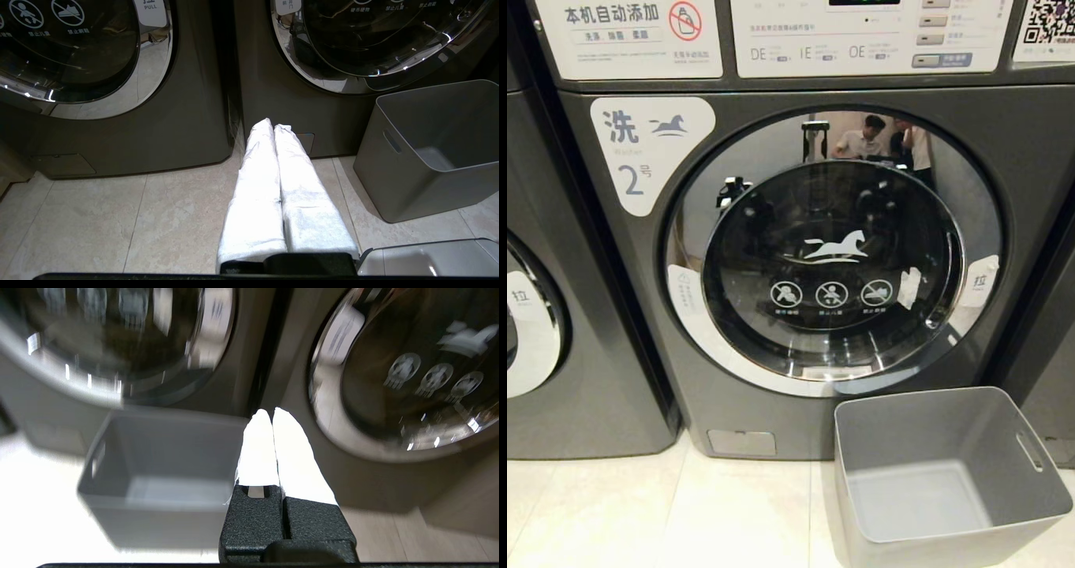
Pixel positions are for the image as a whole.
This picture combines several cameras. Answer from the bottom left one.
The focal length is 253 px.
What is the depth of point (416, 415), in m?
0.61
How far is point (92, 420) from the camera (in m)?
0.70
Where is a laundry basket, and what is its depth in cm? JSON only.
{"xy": [155, 474], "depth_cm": 83.2}
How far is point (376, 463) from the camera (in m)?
0.73
